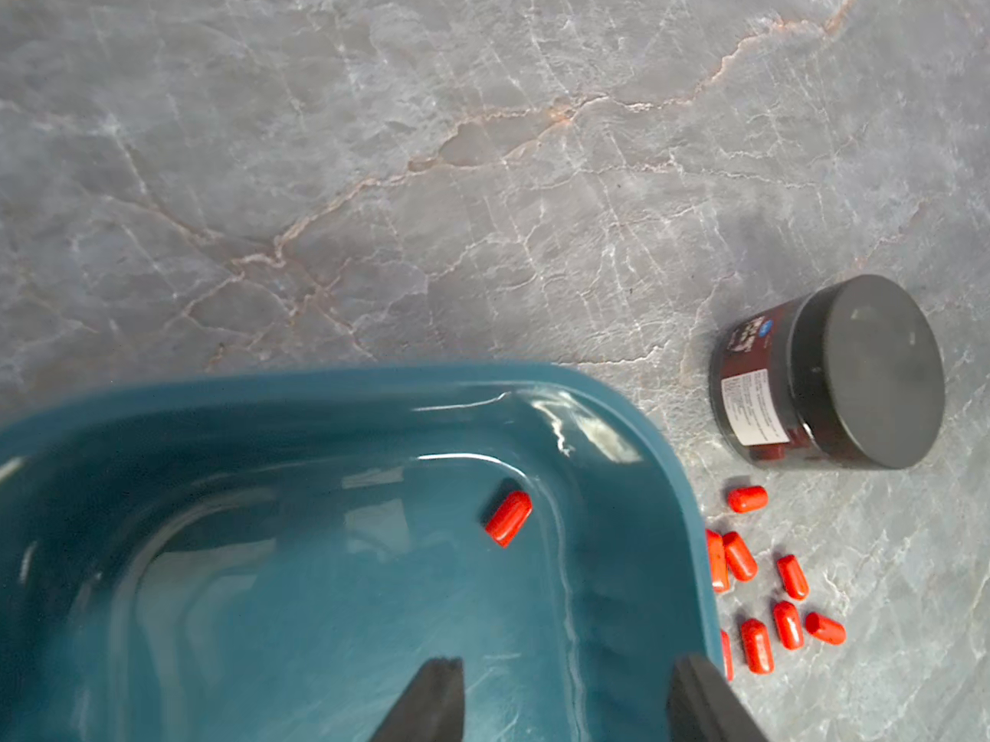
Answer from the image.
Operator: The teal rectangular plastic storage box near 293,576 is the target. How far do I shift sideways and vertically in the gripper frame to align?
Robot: left: 0.079 metres, then down: 0.027 metres
